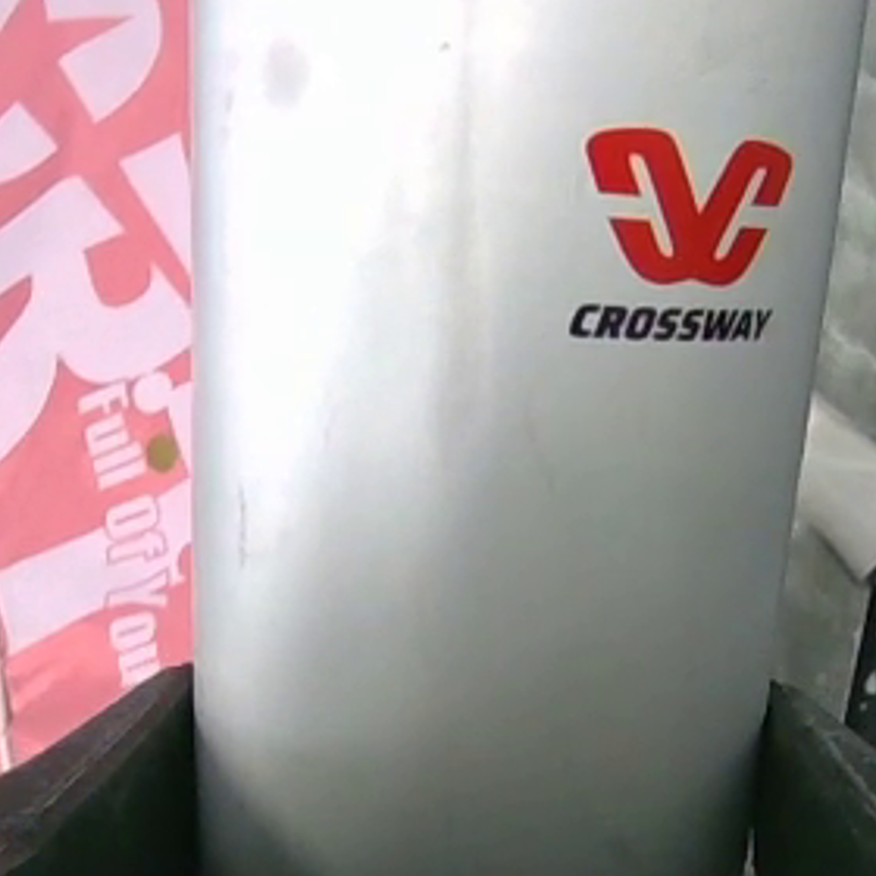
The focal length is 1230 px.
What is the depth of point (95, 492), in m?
0.37
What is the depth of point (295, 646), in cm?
10.9
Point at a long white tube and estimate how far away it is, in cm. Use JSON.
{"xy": [527, 51], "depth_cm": 9.1}
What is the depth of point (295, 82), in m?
0.10
